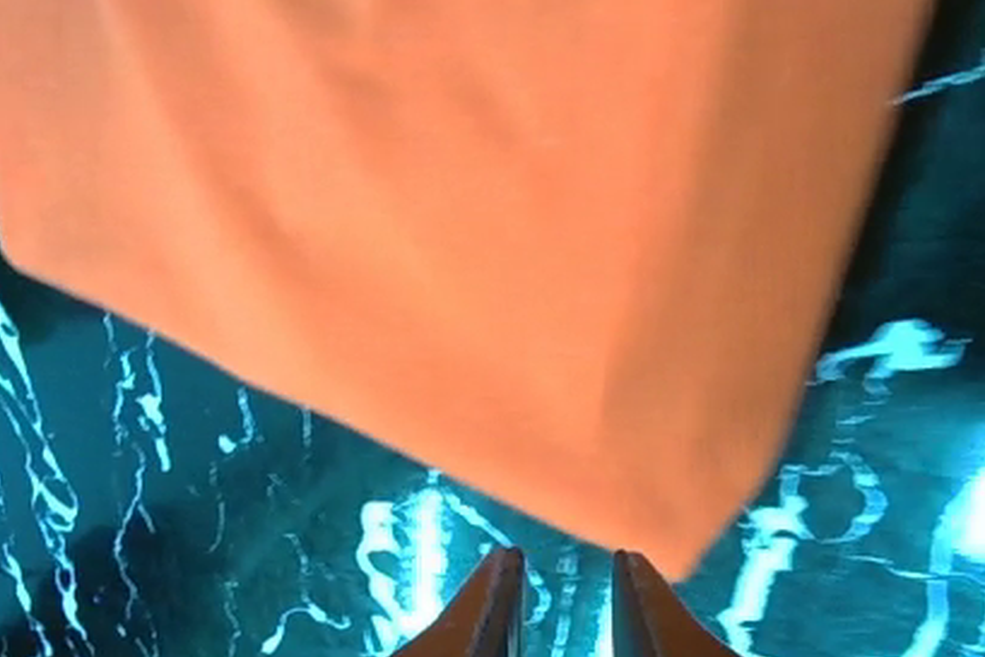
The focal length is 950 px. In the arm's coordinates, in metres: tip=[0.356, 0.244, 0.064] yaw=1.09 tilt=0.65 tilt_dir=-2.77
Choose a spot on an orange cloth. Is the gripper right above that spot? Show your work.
Orange cloth: pixel (487, 155)
Where the gripper would land: (655, 484)
Error right in the picture ≈ -0.032 m
Error up in the picture ≈ 0.057 m
Picture right, in the arm's axes = (cos(yaw), sin(yaw)) = (cos(1.09), sin(1.09)) = (0.462, 0.887)
Picture up, in the arm's axes = (-sin(yaw), cos(yaw)) = (-0.887, 0.462)
Move = error right · picture right + error up · picture up = -0.032 · (0.462, 0.887) + 0.057 · (-0.887, 0.462) = (-0.065, -0.002) m
Target = tip + move = (0.356, 0.244) + (-0.065, -0.002) = (0.291, 0.242) m
Distance to move = √((-0.065)² + (-0.002)²) = 0.065 m
Lined up (within 0.02 m)? 0.065 ≥ 0.02, so no
